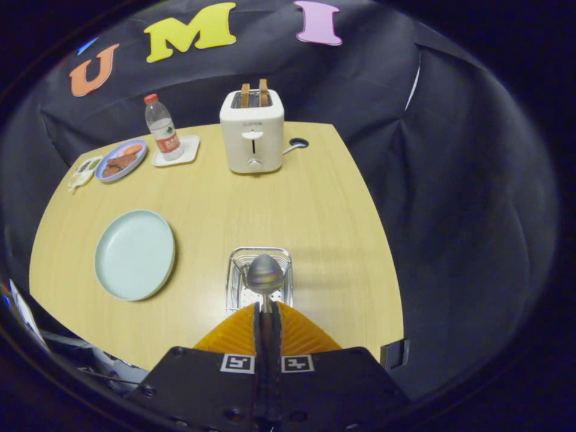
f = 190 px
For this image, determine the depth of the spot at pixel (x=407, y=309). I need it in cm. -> approximately 62.6cm
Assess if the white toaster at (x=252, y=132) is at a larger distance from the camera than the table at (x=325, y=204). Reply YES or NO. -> NO
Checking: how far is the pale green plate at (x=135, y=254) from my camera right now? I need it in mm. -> approximately 282mm
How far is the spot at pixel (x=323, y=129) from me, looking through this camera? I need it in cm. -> approximately 58.6cm
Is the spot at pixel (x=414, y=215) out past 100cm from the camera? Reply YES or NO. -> NO
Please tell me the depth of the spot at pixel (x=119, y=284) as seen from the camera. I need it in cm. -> approximately 23.5cm
